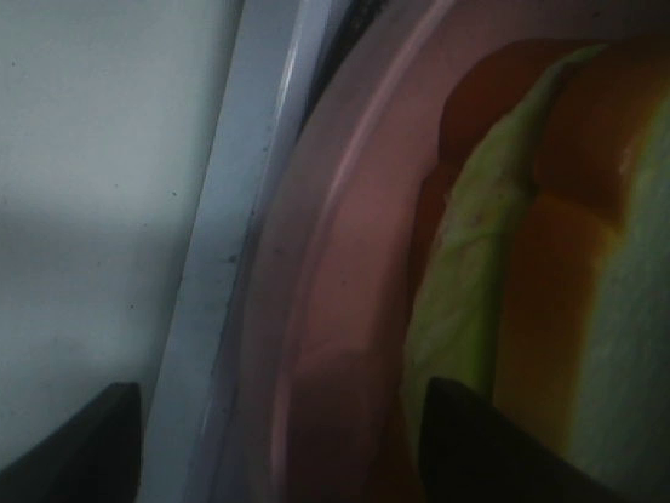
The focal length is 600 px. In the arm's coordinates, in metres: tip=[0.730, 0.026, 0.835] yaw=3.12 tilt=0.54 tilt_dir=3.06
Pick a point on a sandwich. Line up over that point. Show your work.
Sandwich: at (573, 243)
Spot straight below the gripper: (264, 405)
Gap right in the picture ≈ 0.070 m
Gap up in the picture ≈ 0.029 m
Picture right, in the arm's axes = (cos(yaw), sin(yaw)) = (cos(3.12), sin(3.12)) = (-1.000, 0.022)
Picture up, in the arm's axes = (-sin(yaw), cos(yaw)) = (-0.022, -1.000)
Move = gap right · picture right + gap up · picture up = 0.070 · (-1.000, 0.022) + 0.029 · (-0.022, -1.000) = (-0.071, -0.027) m
Goal = tip + move = (0.730, 0.026) + (-0.071, -0.027) = (0.659, -0.001) m
Length of the move = √((-0.071)² + (-0.027)²) = 0.076 m
Lined up to begin with (within 0.02 m)? 0.076 ≥ 0.02, so no
